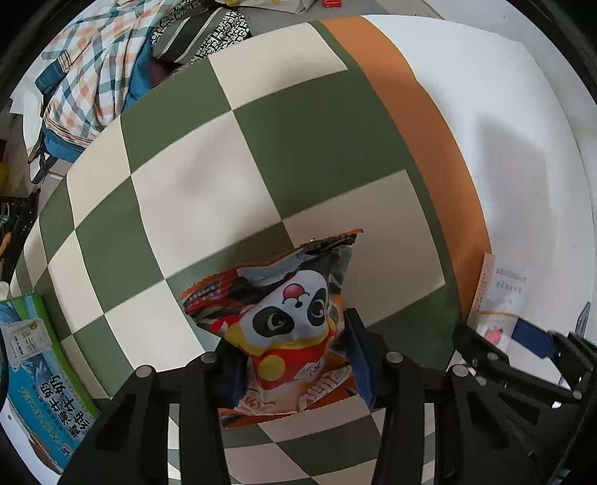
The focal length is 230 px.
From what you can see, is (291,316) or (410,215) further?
(410,215)

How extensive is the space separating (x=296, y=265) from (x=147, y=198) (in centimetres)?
10.3

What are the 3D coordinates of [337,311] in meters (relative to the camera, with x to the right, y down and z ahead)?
(0.016, 0.025, 0.097)

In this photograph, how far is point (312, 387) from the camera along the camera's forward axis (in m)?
0.089

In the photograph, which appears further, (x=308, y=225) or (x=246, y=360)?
(x=308, y=225)

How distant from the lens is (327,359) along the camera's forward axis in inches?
3.71

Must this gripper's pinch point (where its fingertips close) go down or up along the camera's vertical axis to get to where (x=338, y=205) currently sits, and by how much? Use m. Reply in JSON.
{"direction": "up", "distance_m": 0.060}

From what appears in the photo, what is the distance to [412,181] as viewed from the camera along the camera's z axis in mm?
114

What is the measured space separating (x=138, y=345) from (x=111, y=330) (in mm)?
30

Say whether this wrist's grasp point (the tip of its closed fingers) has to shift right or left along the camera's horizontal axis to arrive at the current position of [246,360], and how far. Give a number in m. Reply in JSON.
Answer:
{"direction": "left", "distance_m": 0.020}

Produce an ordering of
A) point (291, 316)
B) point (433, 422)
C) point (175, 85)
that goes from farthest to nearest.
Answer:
1. point (433, 422)
2. point (175, 85)
3. point (291, 316)

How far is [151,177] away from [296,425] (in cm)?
19.4

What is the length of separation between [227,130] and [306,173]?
0.053 m

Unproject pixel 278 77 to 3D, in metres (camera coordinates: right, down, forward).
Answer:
(-0.013, -0.106, 0.108)

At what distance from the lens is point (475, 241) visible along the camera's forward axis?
0.387ft

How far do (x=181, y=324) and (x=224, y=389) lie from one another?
77mm

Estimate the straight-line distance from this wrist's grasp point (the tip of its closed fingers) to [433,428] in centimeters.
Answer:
17.1

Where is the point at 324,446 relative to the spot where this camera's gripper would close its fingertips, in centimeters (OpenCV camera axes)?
(2.0, 12.0, 0.4)

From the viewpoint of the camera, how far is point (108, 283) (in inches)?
4.75

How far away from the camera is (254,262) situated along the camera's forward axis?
119 mm

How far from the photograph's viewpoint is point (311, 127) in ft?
0.366

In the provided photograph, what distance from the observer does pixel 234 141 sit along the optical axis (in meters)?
0.112

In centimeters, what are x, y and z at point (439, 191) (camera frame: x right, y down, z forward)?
(8.3, -3.7, 11.5)

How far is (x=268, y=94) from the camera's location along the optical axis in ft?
0.358

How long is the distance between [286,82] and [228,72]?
0.132 ft

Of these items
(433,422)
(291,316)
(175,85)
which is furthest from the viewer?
(433,422)

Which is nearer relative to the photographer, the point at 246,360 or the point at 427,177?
the point at 246,360
